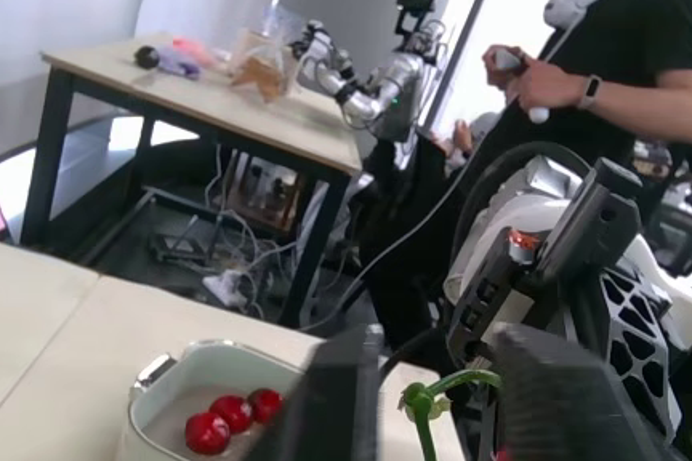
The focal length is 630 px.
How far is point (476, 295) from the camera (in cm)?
17.9
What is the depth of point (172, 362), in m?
0.438
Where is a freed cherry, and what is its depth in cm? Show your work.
Location: (209, 434)
Edges: (185, 433), (229, 433)
Span in pixels = 229 - 185 = 44 px
Actual span ≈ 2.9 cm
Distance from the camera = focal length · actual span / span in pixels = 630 · 2.9 / 44 = 41.5 cm
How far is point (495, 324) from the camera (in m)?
0.179
